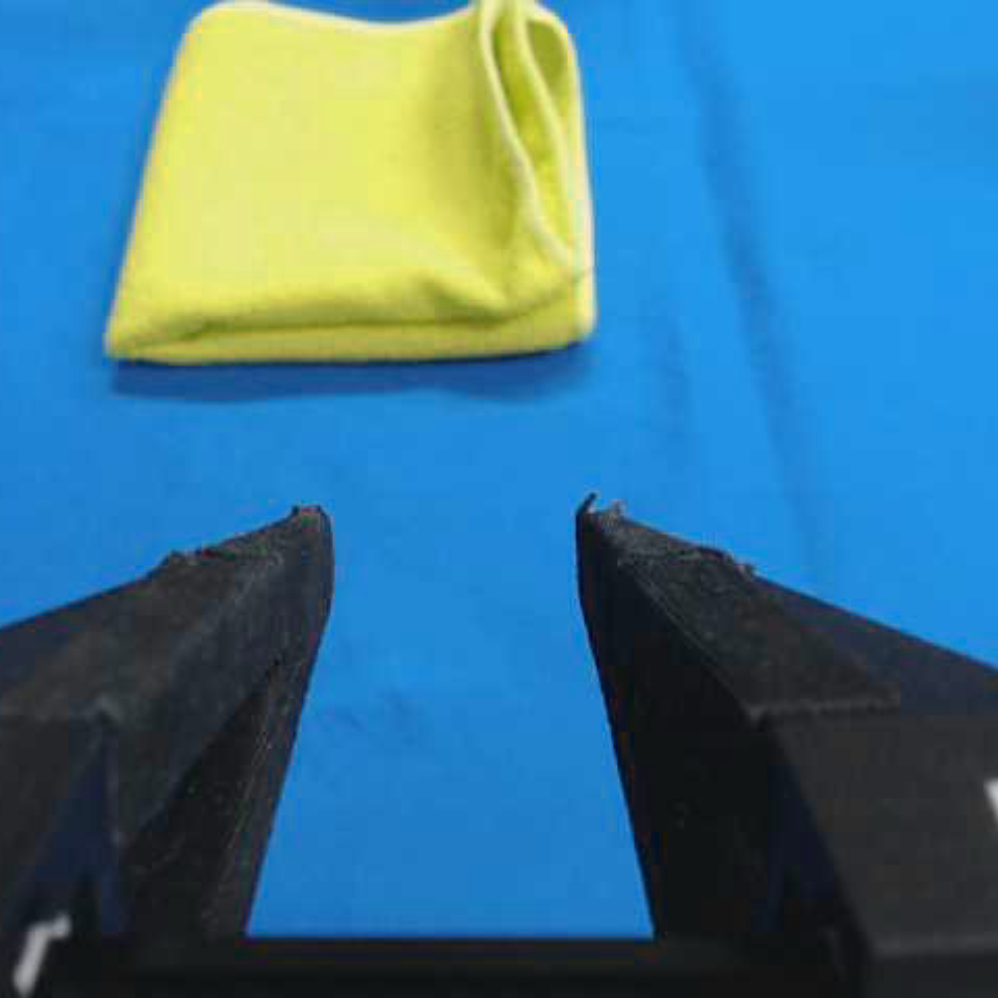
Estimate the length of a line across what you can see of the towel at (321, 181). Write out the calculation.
Actual span ≈ 13.8 cm
Opposite edges: (143, 183), (588, 179)
Span in pixels = √((588 − 143)² + (183 − 179)²) = 445 px
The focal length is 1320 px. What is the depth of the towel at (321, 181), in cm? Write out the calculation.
Distance = focal length × actual span / span in pixels = 1320 × 13.8 / 445 = 40.9 cm
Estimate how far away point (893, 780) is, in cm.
8.8
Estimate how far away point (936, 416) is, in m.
0.37
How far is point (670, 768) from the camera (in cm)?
12.6
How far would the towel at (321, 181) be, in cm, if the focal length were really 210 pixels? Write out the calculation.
Distance = focal length × actual span / span in pixels = 210 × 13.8 / 445 = 6.5 cm
